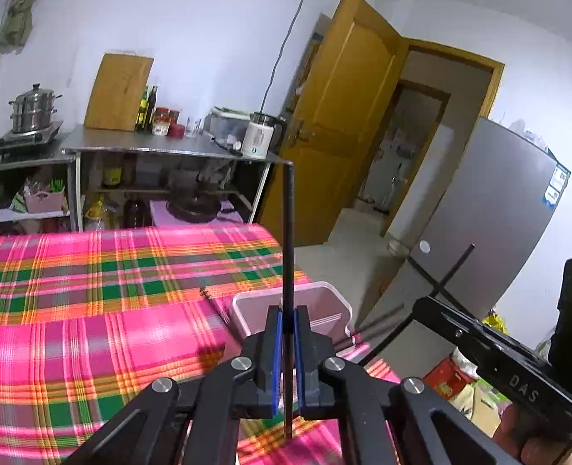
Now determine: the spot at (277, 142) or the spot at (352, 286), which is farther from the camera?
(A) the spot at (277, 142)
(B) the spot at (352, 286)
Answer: B
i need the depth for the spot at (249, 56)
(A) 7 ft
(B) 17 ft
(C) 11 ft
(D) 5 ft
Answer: D
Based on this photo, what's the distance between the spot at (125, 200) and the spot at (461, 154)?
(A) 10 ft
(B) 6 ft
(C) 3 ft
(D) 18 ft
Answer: A
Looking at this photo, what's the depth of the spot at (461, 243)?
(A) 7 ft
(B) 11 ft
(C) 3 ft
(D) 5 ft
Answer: C
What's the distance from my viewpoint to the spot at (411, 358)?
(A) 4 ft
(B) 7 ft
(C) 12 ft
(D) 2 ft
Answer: A
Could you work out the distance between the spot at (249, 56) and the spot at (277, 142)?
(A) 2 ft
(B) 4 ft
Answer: A
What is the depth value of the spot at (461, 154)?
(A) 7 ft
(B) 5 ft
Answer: A
